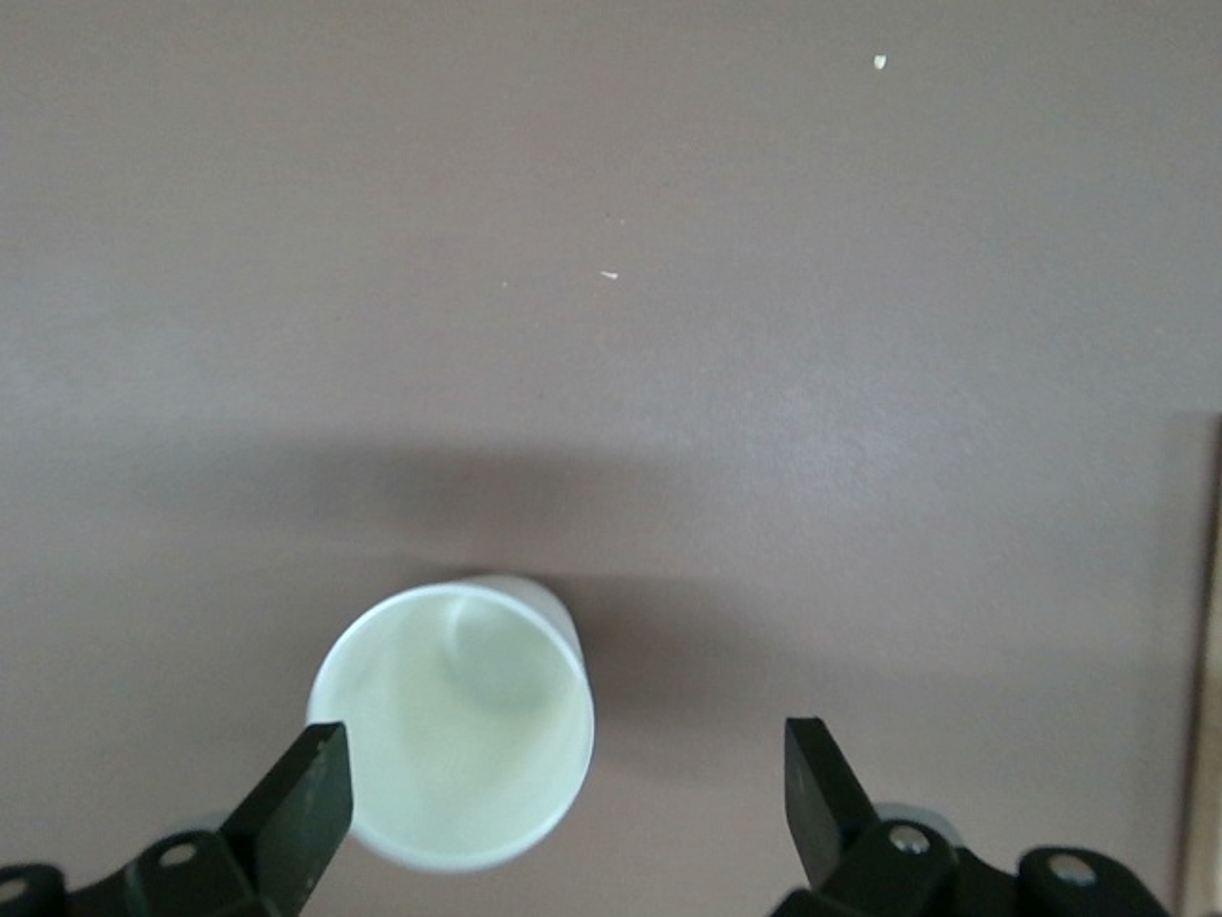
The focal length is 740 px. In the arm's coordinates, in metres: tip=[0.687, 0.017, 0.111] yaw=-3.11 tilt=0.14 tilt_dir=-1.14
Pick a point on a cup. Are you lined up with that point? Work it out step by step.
Cup: at (455, 686)
Where the gripper would land: (600, 624)
Offset right in the picture ≈ -0.053 m
Offset up in the picture ≈ -0.021 m
Picture right, in the arm's axes = (cos(yaw), sin(yaw)) = (cos(-3.11), sin(-3.11)) = (-1.000, -0.032)
Picture up, in the arm's axes = (-sin(yaw), cos(yaw)) = (0.032, -1.000)
Move = offset right * picture right + offset up * picture up = -0.053 * (-1.000, -0.032) + (-0.021) * (0.032, -1.000) = (0.052, 0.023) m
Goal = tip + move = (0.687, 0.017) + (0.052, 0.023) = (0.739, 0.040) m
Distance to move = sqrt(0.052^2 + 0.023^2) = 0.057 m
Lined up (within 0.02 m)? 0.057 >= 0.02, so no
